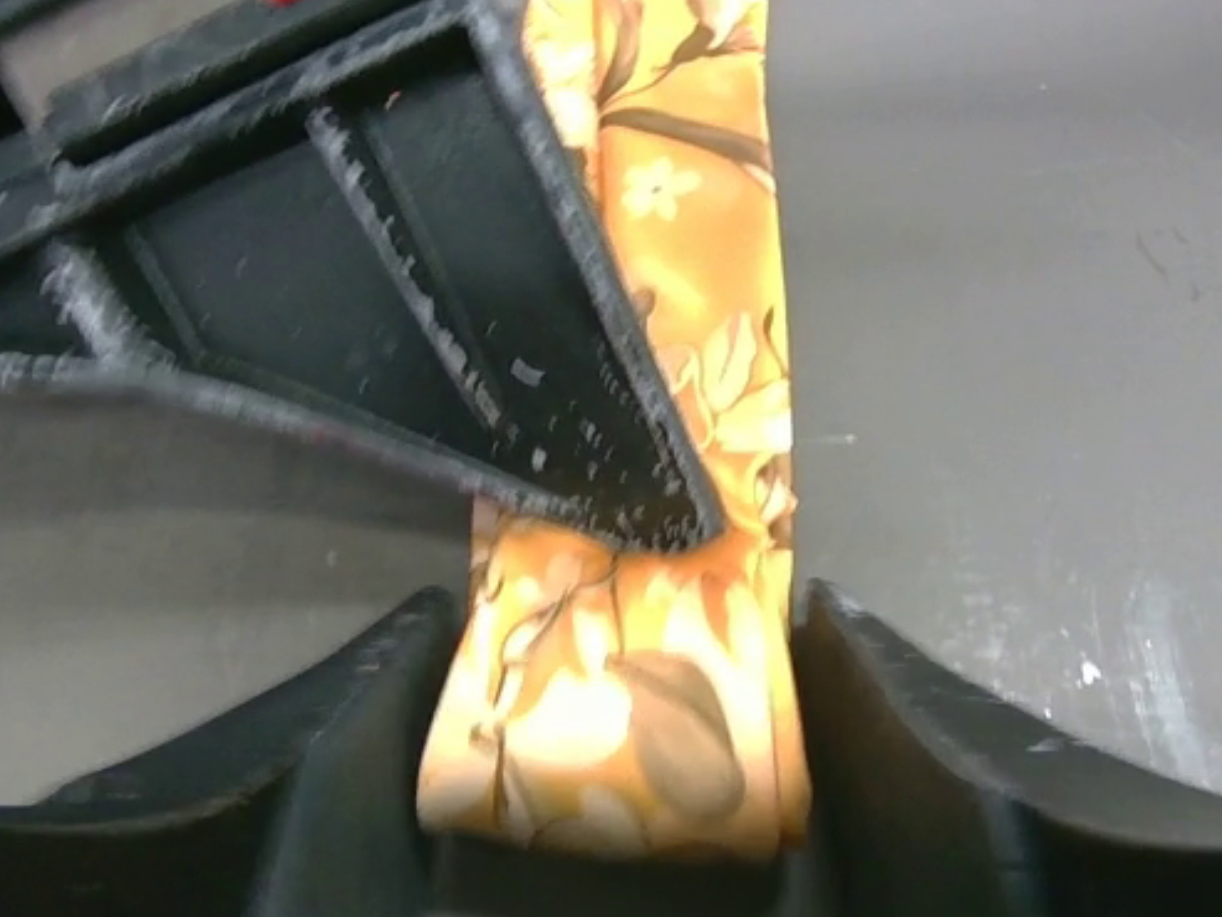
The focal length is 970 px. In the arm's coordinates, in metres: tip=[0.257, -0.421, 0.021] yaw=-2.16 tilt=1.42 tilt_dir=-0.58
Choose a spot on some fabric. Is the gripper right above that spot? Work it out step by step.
Fabric: at (615, 717)
Going straight down, the gripper lands at: (626, 609)
Gap right in the picture: about 0.000 m
Gap up in the picture: about -0.024 m
Picture right, in the arm's axes = (cos(yaw), sin(yaw)) = (cos(-2.16), sin(-2.16)) = (-0.556, -0.831)
Picture up, in the arm's axes = (-sin(yaw), cos(yaw)) = (0.831, -0.556)
Move = gap right * picture right + gap up * picture up = 0.000 * (-0.556, -0.831) + (-0.024) * (0.831, -0.556) = (-0.020, 0.013) m
Target = tip + move = (0.257, -0.421) + (-0.020, 0.013) = (0.237, -0.408) m
Distance to move = sqrt((-0.020)^2 + 0.013^2) = 0.024 m
Lined up (within 0.02 m)? 0.024 >= 0.02, so no
